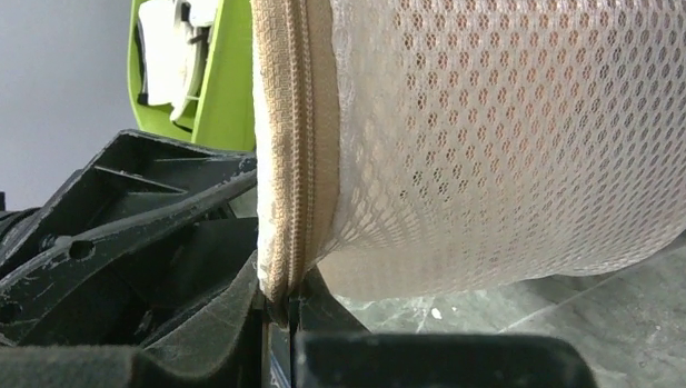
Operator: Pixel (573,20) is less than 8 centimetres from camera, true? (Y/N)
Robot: N.
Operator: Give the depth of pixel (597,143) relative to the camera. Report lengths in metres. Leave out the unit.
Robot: 0.125
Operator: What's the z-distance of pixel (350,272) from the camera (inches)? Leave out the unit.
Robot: 5.5
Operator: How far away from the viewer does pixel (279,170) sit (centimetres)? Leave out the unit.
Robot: 9.9
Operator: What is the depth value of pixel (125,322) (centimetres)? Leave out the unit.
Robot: 20.9
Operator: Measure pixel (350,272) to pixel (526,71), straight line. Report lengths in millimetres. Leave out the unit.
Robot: 70
